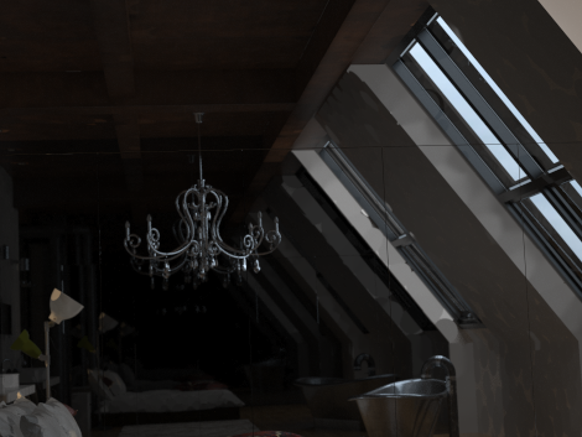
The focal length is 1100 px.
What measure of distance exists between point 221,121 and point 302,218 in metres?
0.59

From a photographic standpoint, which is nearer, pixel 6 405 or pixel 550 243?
pixel 6 405

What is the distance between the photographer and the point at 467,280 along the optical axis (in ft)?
16.9

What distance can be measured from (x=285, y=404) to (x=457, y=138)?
1495mm

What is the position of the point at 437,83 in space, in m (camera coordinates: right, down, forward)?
(0.70, -0.64, 5.25)

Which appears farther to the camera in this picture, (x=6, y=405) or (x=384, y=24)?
(x=384, y=24)

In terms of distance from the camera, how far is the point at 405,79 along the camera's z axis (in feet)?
17.2

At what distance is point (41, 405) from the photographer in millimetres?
4862

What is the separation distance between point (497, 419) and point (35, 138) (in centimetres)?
249

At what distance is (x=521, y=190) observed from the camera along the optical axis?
17.2 feet

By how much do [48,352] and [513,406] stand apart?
2148 mm

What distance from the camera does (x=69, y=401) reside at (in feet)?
16.0

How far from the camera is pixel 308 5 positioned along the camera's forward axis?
521cm

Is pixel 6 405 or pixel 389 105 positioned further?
pixel 389 105

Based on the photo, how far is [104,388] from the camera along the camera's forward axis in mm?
4903

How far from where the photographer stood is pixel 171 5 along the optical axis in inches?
202

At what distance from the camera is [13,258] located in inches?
194

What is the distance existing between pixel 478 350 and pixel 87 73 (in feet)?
7.29

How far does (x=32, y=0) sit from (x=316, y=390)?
221 cm

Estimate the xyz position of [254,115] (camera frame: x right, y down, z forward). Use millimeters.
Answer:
(-170, -478, 5123)

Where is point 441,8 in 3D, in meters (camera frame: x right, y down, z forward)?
(0.72, -1.01, 5.29)
